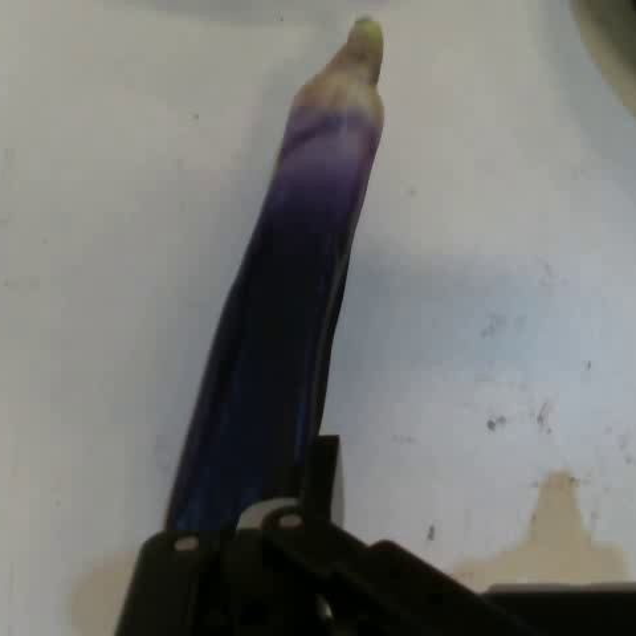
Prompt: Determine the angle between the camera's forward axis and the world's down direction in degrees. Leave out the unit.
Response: 11

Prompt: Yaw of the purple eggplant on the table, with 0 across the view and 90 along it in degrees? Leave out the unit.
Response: 77

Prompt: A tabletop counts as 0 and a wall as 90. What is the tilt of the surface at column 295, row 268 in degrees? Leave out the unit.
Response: 3

